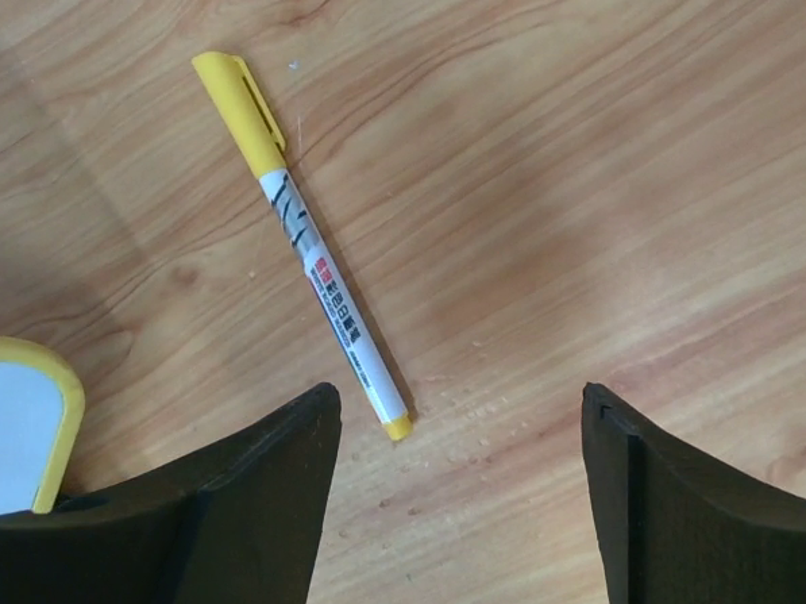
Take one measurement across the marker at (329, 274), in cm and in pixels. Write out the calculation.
True size ≈ 13.9 cm
Opposite edges: (213, 52), (411, 430)
Apparent size = √((411 − 213)² + (430 − 52)²) = 427 px
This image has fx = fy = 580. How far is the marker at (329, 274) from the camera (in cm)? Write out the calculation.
Distance = focal length × true size / apparent size = 580 × 13.9 / 427 = 18.9 cm
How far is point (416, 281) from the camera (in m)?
0.201
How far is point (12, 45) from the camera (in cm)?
19.4
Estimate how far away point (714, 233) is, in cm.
19.2
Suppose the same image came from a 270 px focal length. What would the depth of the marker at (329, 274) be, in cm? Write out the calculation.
Distance = focal length × true size / apparent size = 270 × 13.9 / 427 = 8.8 cm
